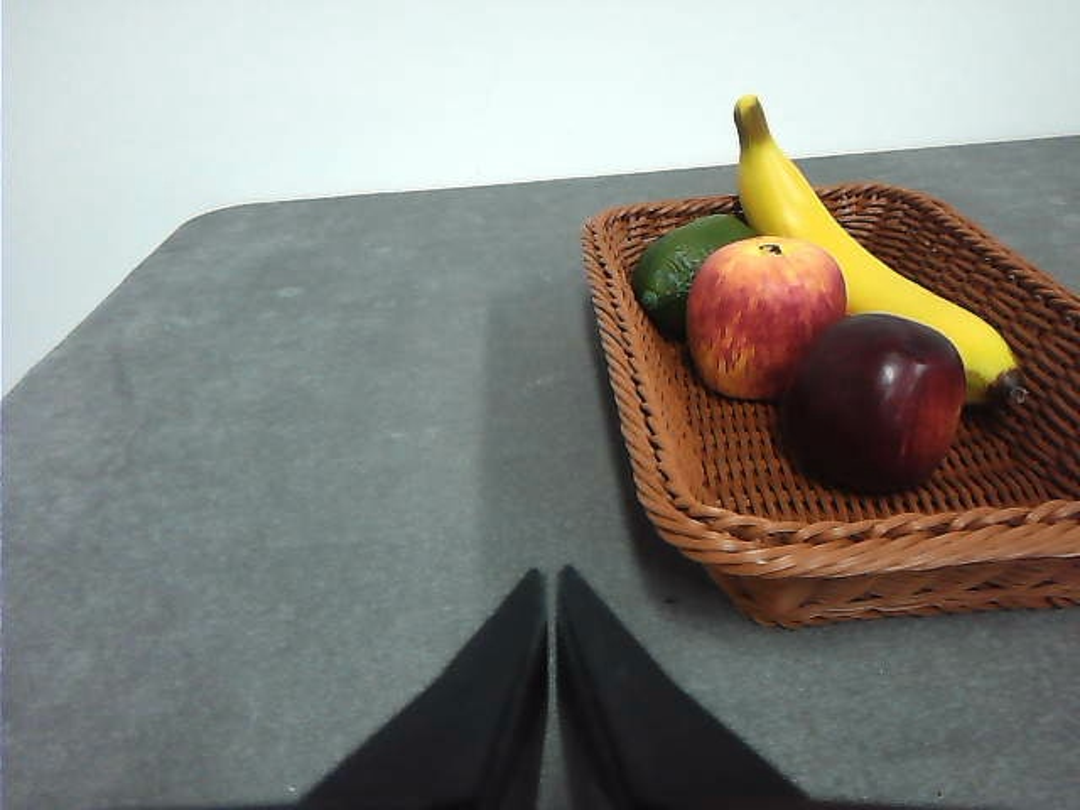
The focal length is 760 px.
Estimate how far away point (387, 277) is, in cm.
53.7
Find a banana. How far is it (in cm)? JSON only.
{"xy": [853, 253], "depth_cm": 37.8}
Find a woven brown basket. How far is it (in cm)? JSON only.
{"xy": [793, 540], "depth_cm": 20.9}
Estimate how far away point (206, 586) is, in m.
0.292
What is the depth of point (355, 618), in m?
0.274
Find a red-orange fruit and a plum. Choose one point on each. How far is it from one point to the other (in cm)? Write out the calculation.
Red-orange fruit: pixel (763, 314), depth ≈ 31.8 cm
Plum: pixel (873, 400), depth ≈ 26.5 cm
Difference in the image plane ≈ 4.3 cm
Depth difference = 31.8 - 26.5 = 5.3 cm
Distance = √(difference in the image plane² + depth difference²) = √(4.3² + 5.3²) = 6.8 cm
